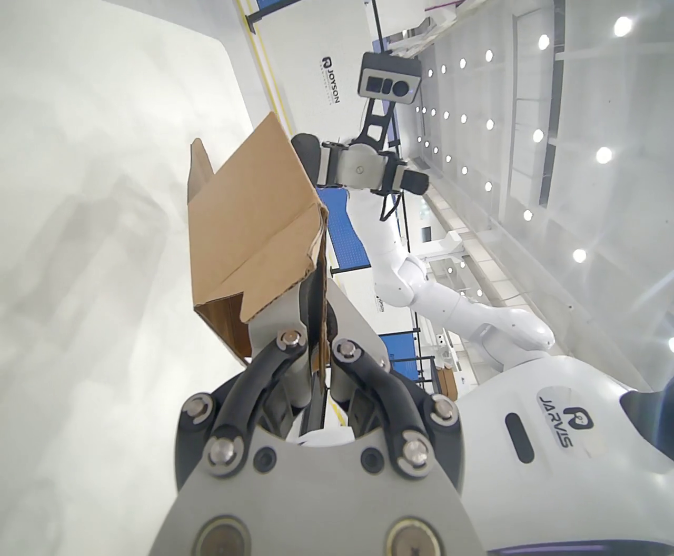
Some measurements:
the point at (307,86) distance from viewpoint:
245 cm
the point at (499,262) distance to camera:
528 cm
depth to the point at (542,344):
48 cm
farther from lens, the point at (580,306) or the point at (225,79):
The point at (580,306)
the point at (307,86) → the point at (225,79) length:
251 cm
the point at (547,215) depth (from camera):
404 cm
